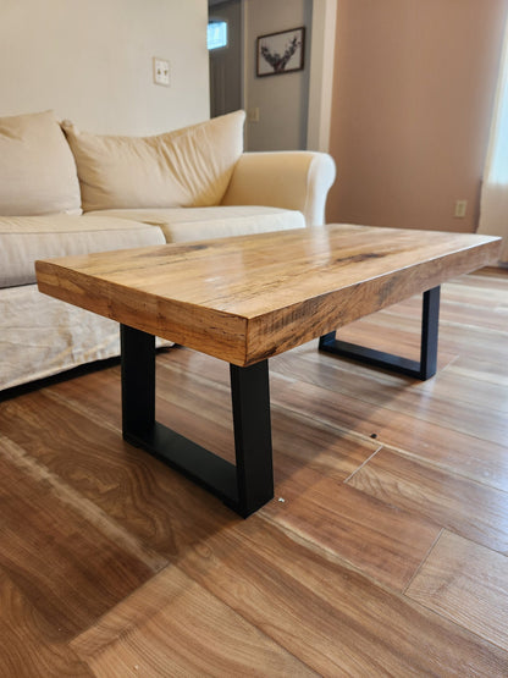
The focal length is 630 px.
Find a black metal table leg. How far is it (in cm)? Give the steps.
Location: (191, 455)
Edges: (122, 364), (271, 484)
Apparent size = sqrt((271 - 122)**2 + (484 - 364)**2) = 191 px
Actual size ~ 43.4 cm
Depth = focal length * actual size / apparent size = 630 * 43.4 / 191 = 143.2 cm
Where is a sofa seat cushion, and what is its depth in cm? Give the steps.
Location: (211, 220)
Edges: (87, 215), (304, 222)
Apparent size = sqrt((304 - 87)**2 + (222 - 215)**2) = 217 px
Actual size ~ 75.1 cm
Depth = focal length * actual size / apparent size = 630 * 75.1 / 217 = 218.0 cm
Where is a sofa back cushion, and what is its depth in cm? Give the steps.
Location: (158, 165)
Edges: (79, 175), (241, 153)
Apparent size = sqrt((241 - 79)**2 + (175 - 153)**2) = 163 px
Actual size ~ 66.9 cm
Depth = focal length * actual size / apparent size = 630 * 66.9 / 163 = 258.6 cm
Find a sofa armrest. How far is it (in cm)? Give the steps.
Location: (283, 182)
Edges: (231, 180), (331, 183)
Apparent size = sqrt((331 - 231)**2 + (183 - 180)**2) = 100 px
Actual size ~ 41.3 cm
Depth = focal length * actual size / apparent size = 630 * 41.3 / 100 = 260.2 cm
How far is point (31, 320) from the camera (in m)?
1.77
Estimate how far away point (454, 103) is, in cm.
340.7
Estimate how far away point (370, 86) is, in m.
3.75
